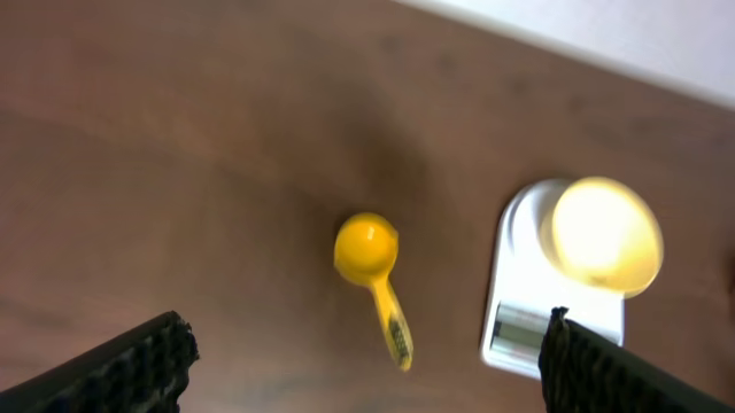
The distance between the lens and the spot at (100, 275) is 36 cm.
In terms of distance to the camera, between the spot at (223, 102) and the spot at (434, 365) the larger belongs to the spot at (223, 102).
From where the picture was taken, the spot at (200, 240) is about 39 cm away.
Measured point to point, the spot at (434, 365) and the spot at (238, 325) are 20 cm apart.
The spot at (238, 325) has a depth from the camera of 36 cm.
